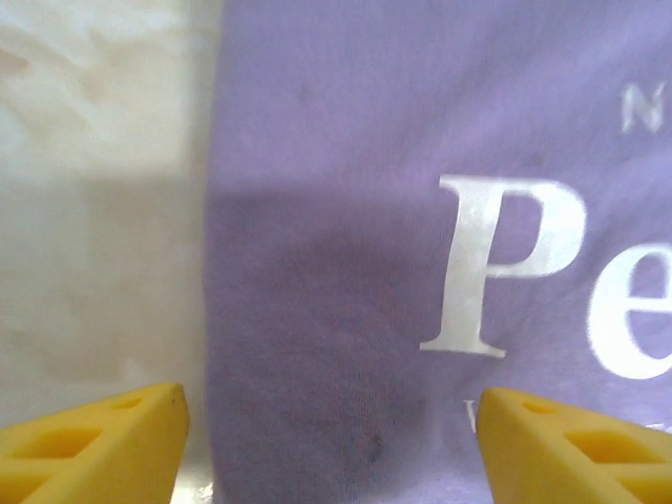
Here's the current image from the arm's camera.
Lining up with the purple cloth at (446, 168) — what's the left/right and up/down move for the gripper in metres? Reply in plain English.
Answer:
Needs 0.031 meters right and 0.044 meters up to point at the purple cloth.
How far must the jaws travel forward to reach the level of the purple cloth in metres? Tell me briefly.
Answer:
0.041 meters ahead.
